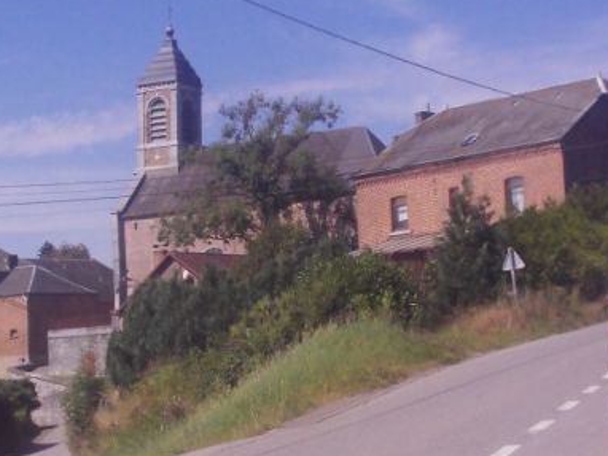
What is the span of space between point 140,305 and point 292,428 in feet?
87.1

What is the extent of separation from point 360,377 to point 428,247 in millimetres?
29435

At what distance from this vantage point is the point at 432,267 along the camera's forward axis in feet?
115

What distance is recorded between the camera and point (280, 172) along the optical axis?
62699 millimetres

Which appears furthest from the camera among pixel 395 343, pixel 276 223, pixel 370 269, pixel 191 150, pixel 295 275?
pixel 191 150

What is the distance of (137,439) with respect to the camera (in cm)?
2144

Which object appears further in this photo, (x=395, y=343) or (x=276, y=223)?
(x=276, y=223)

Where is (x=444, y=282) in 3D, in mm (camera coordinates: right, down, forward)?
(3944, 1516, 34432)

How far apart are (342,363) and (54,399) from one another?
47.0 metres

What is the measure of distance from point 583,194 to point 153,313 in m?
15.1

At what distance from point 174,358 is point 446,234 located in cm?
876

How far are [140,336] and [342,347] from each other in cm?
2005

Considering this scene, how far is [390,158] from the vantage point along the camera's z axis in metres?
57.4

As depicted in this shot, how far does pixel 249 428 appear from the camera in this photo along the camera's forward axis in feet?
55.8

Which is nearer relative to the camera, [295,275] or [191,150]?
[295,275]

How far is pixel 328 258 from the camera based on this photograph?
32.5 metres

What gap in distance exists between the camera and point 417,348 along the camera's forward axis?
76.8 ft

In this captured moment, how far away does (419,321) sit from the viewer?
92.3 feet

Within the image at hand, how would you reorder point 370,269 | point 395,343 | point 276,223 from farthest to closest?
point 276,223
point 370,269
point 395,343

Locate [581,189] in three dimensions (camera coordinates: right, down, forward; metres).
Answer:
(9.60, -1.32, 42.38)

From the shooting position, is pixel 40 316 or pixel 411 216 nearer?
pixel 411 216

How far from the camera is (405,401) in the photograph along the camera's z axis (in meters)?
17.9

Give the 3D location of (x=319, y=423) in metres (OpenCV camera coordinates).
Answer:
(0.21, 2.64, 16.63)
